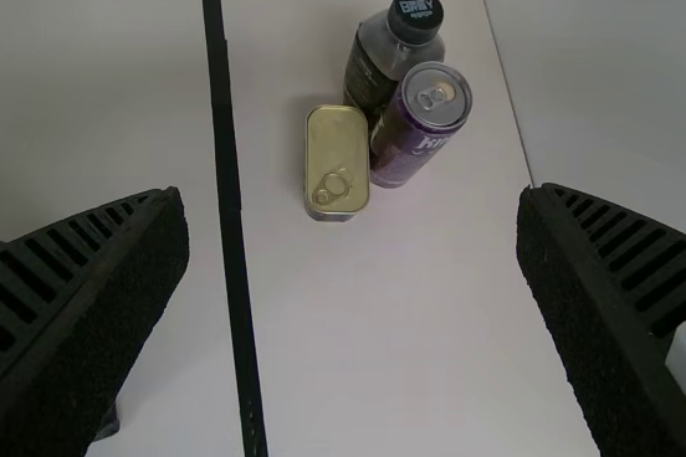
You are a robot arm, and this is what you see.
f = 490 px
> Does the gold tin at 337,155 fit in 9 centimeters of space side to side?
Yep
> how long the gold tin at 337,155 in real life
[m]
0.103 meters
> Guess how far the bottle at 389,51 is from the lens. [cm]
38.1 centimeters
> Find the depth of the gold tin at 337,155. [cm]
43.3 centimeters
